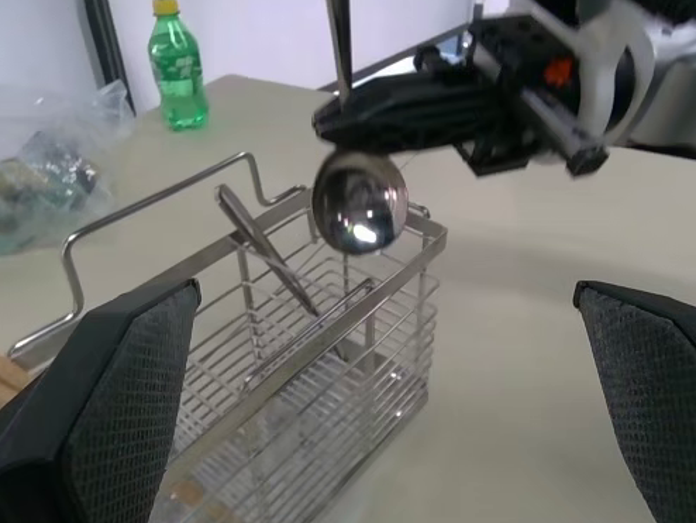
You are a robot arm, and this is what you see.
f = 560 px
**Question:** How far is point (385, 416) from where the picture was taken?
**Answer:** 34.0 centimetres

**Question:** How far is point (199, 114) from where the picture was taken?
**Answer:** 71.6 centimetres

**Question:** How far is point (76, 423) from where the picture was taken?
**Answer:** 5.9 centimetres

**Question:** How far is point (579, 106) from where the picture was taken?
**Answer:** 22.7 centimetres

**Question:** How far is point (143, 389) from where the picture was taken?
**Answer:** 7.4 centimetres

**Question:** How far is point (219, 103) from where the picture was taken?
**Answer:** 79.0 centimetres

